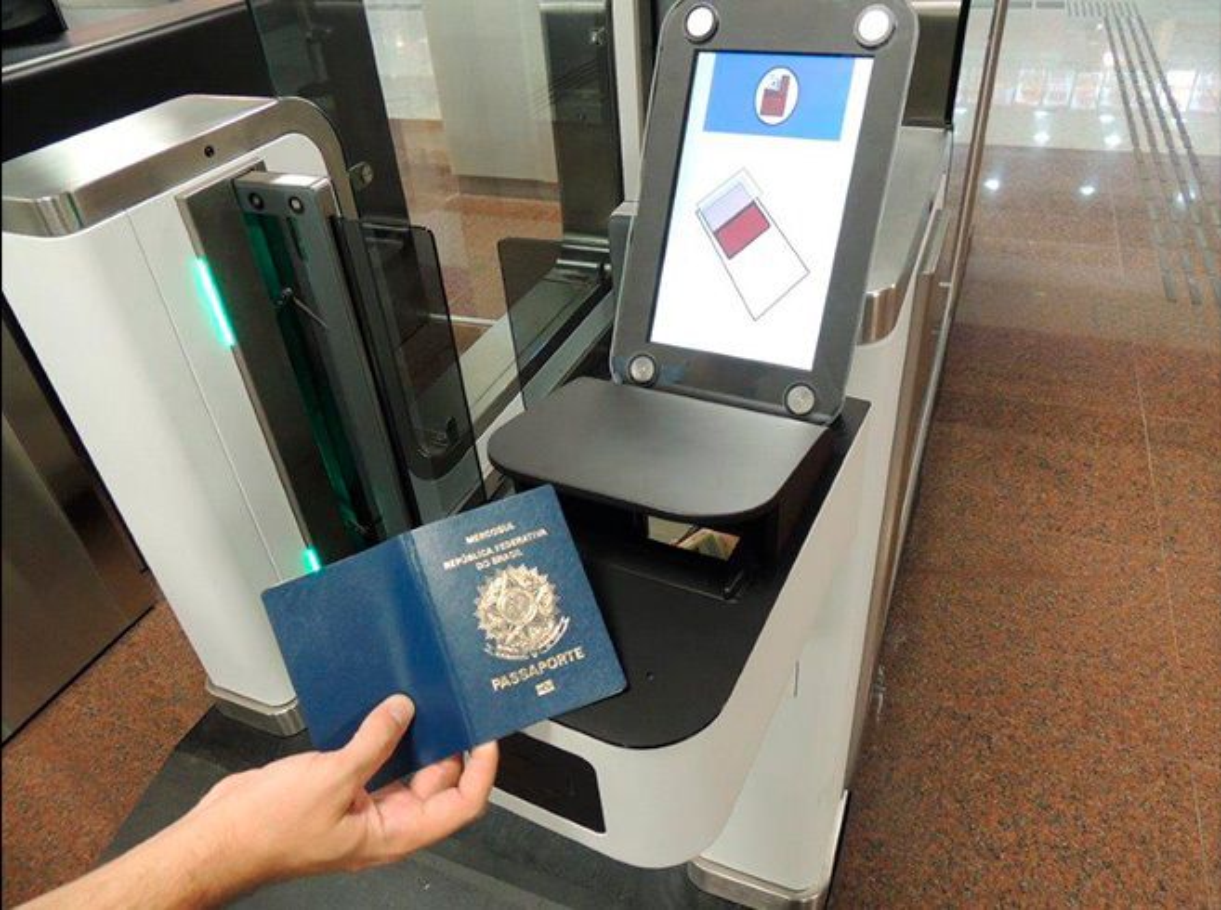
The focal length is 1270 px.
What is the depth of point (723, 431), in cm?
76.9
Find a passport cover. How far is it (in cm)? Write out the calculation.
Pixel: (448, 632)
Endpoints: (285, 662), (593, 602)
Size in the image = √((593 - 285)² + (662 - 602)²) = 314 px
True size ≈ 17.0 cm
Distance from the camera = focal length × true size / size in the image = 1270 × 17.0 / 314 = 68.8 cm
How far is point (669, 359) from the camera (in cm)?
83.0
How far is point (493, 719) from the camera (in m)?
0.680
